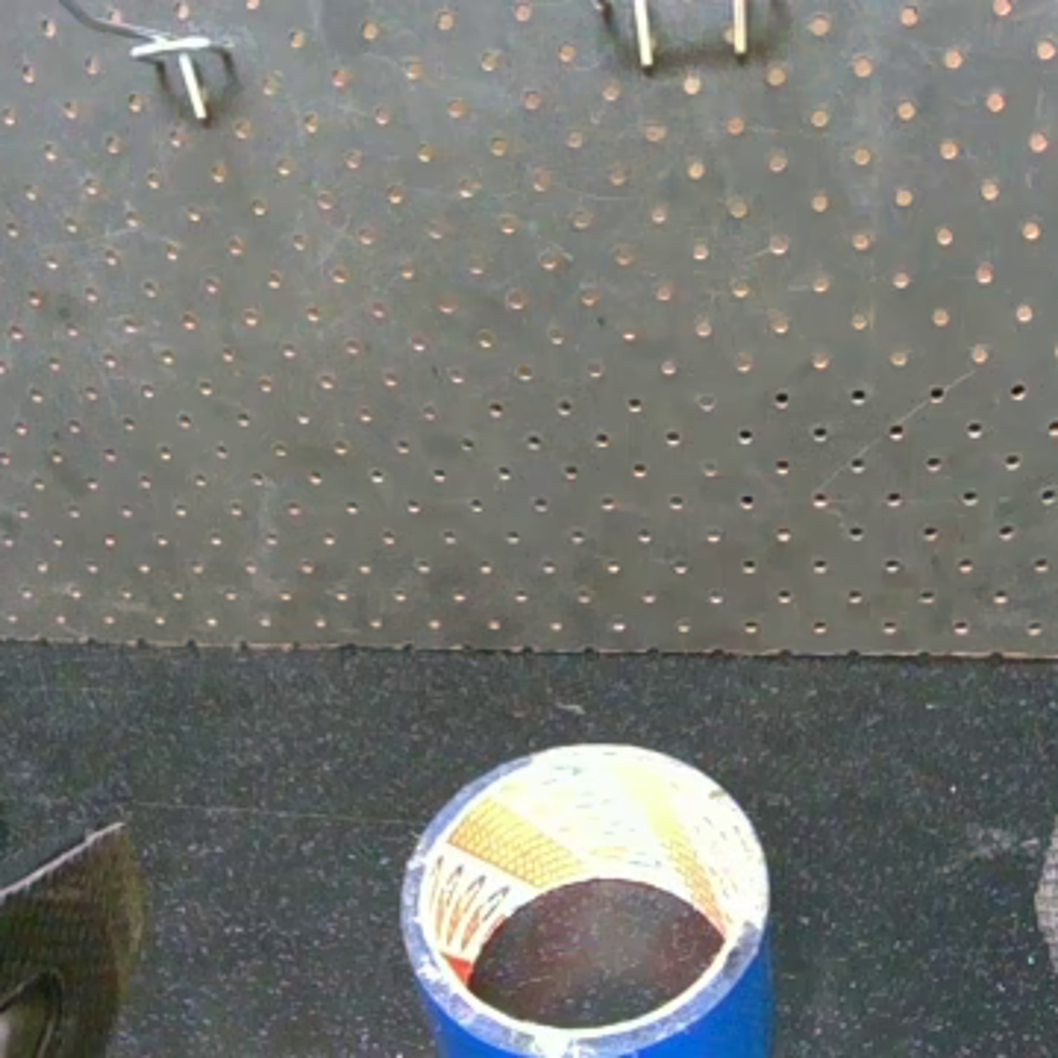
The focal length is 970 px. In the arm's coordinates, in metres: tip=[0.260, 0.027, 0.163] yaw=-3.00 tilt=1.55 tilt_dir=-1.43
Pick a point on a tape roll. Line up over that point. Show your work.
Tape roll: at (586, 900)
Going straight down, the gripper lands: below the picture
Error right in the picture: about -0.021 m
Error up in the picture: about 0.123 m
Picture right, in the arm's axes = (cos(yaw), sin(yaw)) = (cos(-3.00), sin(-3.00)) = (-0.990, -0.141)
Picture up, in the arm's axes = (-sin(yaw), cos(yaw)) = (0.141, -0.990)
Move = error right * picture right + error up * picture up = -0.021 * (-0.990, -0.141) + 0.123 * (0.141, -0.990) = (0.038, -0.119) m
Target = tip + move = (0.260, 0.027) + (0.038, -0.119) = (0.298, -0.092) m
Length of the move = sqrt(0.038^2 + (-0.119)^2) = 0.125 m
Lined up before moving (within 0.02 m)? 0.125 >= 0.02, so no
